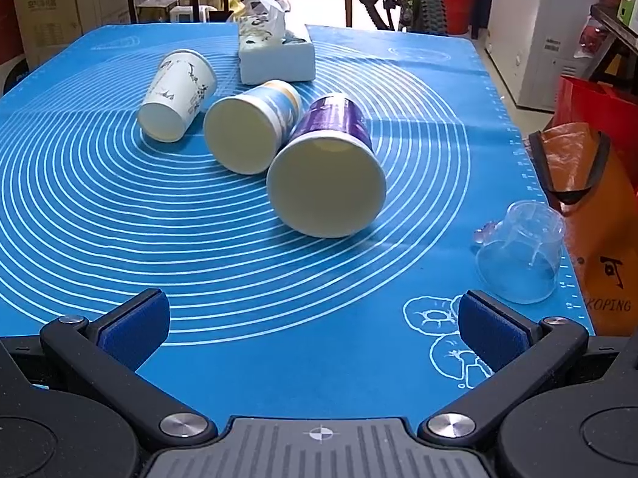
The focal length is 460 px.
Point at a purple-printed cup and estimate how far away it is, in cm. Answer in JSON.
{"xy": [327, 180], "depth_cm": 30.7}
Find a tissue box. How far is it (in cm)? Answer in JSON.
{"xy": [262, 62], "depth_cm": 52.0}
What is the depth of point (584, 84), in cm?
101.5
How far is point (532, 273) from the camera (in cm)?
28.0
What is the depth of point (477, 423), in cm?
5.8
